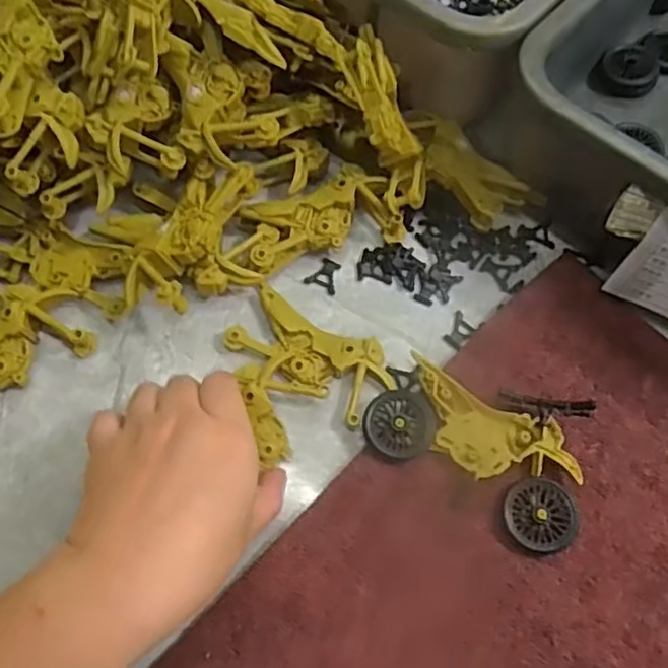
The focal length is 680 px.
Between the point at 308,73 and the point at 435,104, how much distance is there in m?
0.087

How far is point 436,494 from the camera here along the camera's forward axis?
0.355m

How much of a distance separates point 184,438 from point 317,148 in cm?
21.7

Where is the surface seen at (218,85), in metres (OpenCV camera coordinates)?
(-0.066, -0.142, 0.386)

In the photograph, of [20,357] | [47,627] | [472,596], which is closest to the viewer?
[47,627]

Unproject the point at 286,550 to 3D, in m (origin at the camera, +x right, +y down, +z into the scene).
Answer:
(-0.024, 0.109, 0.341)

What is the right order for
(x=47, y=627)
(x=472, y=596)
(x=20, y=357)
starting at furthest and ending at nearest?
(x=20, y=357) → (x=472, y=596) → (x=47, y=627)

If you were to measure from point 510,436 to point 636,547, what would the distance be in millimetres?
83

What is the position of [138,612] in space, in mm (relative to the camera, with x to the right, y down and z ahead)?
(-73, 104, 252)

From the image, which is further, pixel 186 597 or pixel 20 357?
pixel 20 357

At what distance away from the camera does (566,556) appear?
0.342 metres

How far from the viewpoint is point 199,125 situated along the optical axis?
37.9 cm

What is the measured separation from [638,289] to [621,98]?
0.551ft

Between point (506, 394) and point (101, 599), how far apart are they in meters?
0.226

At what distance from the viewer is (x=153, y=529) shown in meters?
0.262

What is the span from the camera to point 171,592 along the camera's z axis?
0.259m

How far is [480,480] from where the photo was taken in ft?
1.159

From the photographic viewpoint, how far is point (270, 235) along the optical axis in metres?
0.406

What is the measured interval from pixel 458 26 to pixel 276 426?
0.787 feet

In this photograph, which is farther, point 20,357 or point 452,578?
point 20,357

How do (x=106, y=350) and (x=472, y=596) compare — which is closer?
(x=472, y=596)

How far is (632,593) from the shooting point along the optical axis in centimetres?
33.8

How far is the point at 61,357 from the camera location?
0.395 m
